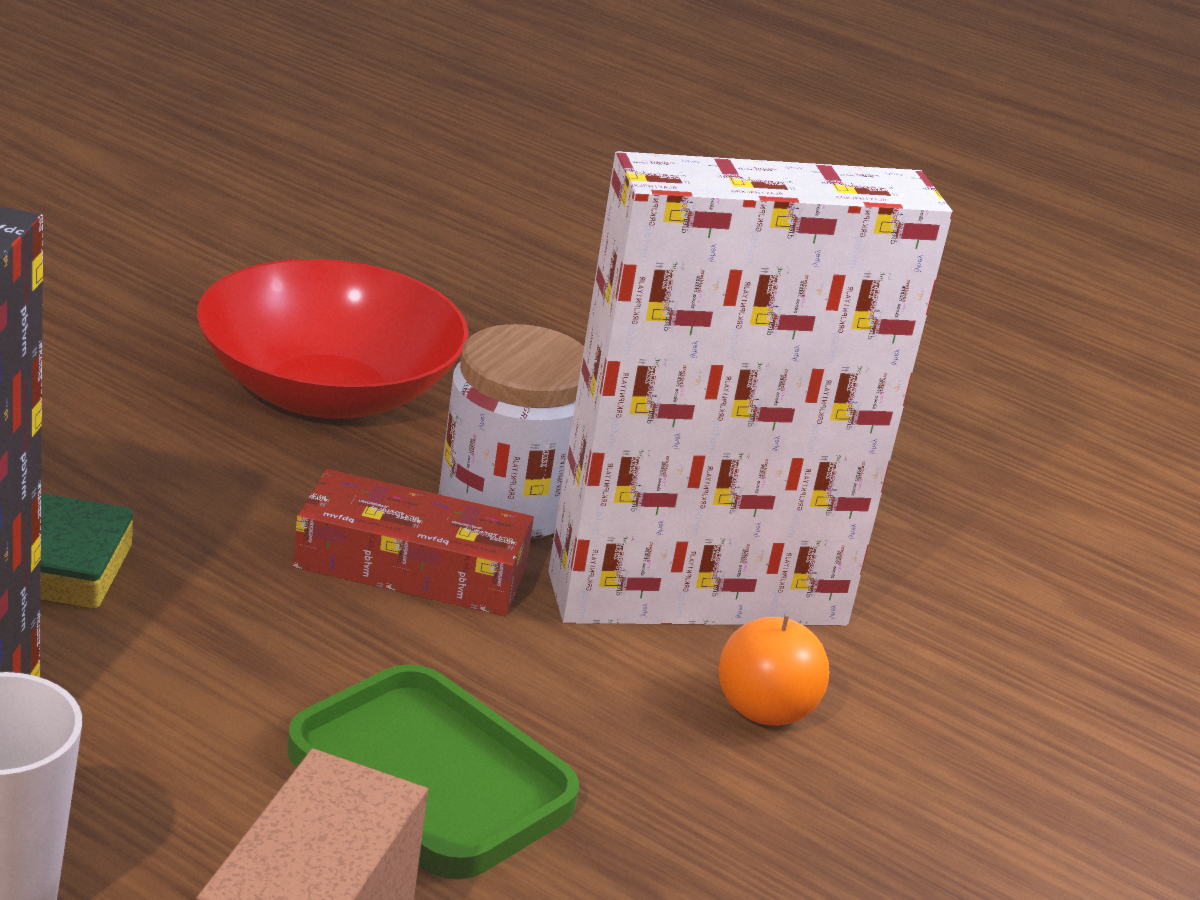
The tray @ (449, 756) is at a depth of 1.086 m.
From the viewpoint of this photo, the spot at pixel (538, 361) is 1.247 m away.
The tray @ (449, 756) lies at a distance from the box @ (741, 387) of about 0.259 m.
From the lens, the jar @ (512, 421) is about 1.226 m away.
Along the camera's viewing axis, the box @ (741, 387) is 1.144 m out.
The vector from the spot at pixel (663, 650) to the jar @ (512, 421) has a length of 0.163 m.
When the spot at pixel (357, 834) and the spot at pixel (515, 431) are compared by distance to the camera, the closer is the spot at pixel (357, 834).
